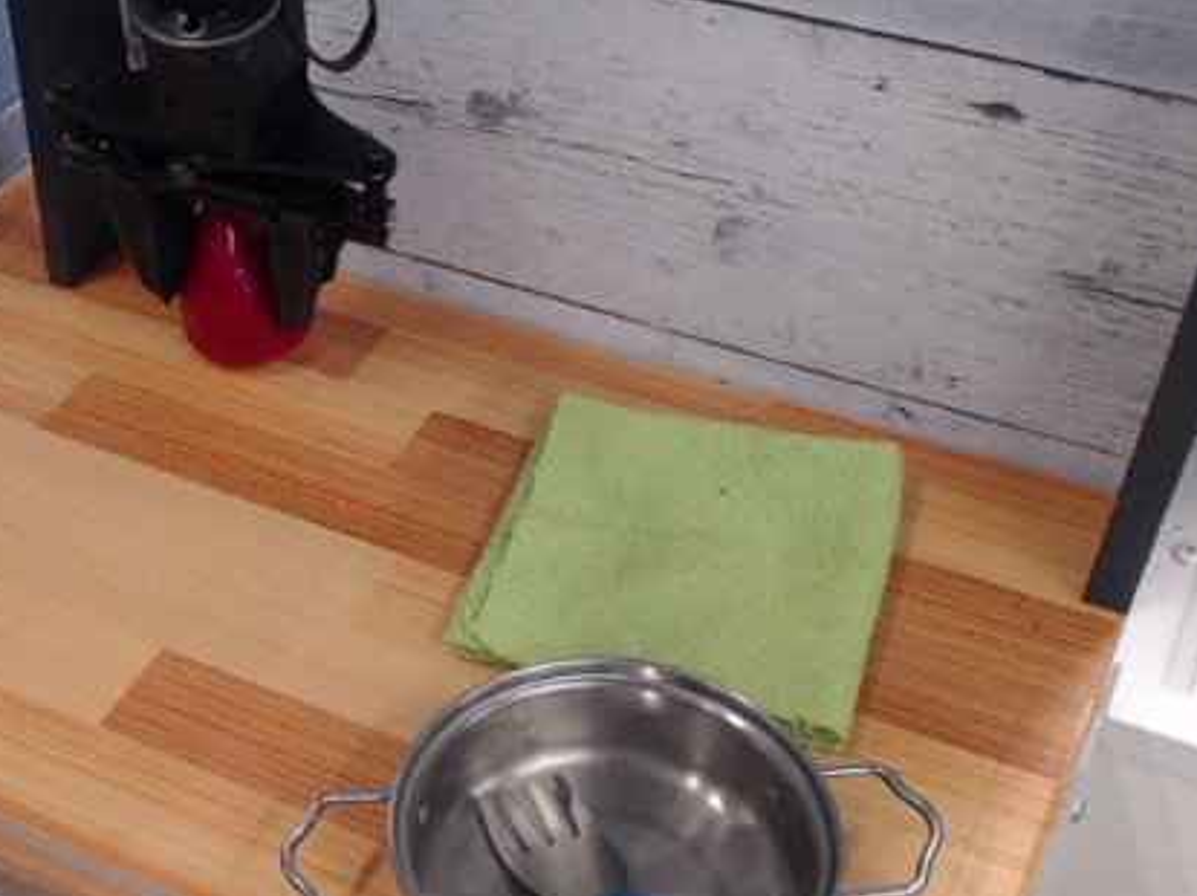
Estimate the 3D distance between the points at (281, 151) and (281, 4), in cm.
3.9
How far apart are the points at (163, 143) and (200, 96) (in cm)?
2.4
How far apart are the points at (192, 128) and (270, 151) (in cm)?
2.2
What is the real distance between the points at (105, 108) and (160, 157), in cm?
2.2
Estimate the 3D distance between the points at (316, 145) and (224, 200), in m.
0.038
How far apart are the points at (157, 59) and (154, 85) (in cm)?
1.0
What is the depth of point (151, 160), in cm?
50.9
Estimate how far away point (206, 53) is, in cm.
44.5
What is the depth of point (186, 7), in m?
0.444
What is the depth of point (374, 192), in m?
0.490
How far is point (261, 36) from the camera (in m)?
0.450
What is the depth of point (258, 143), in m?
0.486
